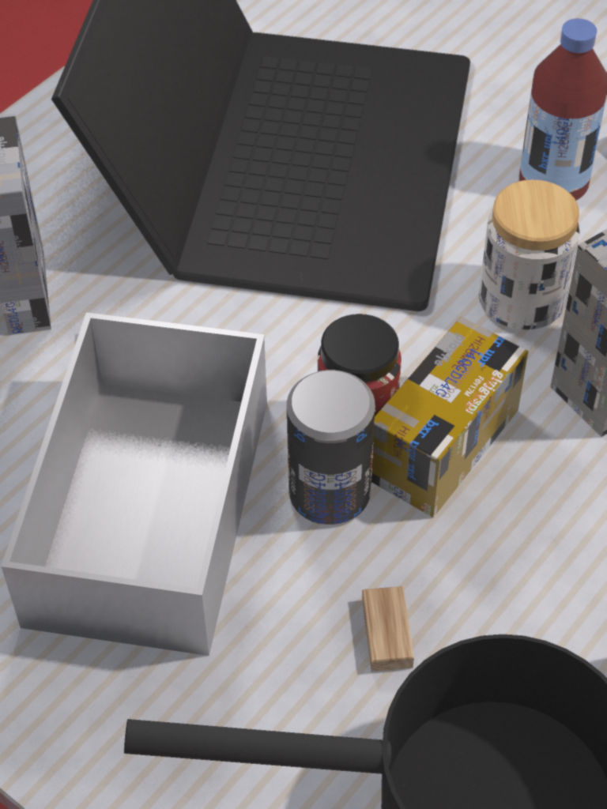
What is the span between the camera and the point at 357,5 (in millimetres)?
1610

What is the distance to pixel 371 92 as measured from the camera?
150.8 centimetres

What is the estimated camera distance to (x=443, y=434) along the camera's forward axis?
1167mm

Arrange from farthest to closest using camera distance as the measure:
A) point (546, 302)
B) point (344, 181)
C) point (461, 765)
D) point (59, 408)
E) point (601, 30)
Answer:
1. point (601, 30)
2. point (344, 181)
3. point (546, 302)
4. point (59, 408)
5. point (461, 765)

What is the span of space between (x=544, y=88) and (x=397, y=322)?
0.793 feet

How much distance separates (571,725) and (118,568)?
36.4cm

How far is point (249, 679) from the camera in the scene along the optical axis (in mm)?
1130

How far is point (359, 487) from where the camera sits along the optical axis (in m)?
1.181

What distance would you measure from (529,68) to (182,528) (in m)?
0.642

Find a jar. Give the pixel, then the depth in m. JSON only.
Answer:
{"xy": [529, 254], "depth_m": 1.256}

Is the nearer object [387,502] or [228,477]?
[228,477]

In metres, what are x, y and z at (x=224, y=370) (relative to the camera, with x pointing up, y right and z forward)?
(0.028, -0.065, 1.255)

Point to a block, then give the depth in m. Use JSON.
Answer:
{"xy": [387, 629], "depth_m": 1.136}

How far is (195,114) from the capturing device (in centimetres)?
143.1

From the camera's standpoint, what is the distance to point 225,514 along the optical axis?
1134 millimetres

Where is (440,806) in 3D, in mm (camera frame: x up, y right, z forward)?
(-280, 96, 1065)

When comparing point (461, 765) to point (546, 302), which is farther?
point (546, 302)

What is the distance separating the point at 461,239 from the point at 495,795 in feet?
1.770

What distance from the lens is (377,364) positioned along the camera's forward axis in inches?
45.79
